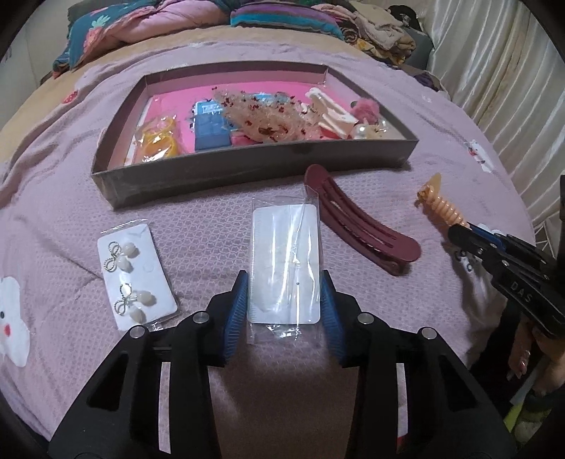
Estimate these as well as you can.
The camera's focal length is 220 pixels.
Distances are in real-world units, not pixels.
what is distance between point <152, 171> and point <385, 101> 37.8 cm
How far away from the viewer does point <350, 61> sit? 46.7 cm
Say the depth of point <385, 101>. 31.2 cm
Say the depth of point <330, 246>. 14.8 cm
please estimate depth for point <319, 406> 9.1 cm
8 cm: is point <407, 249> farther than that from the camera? Yes
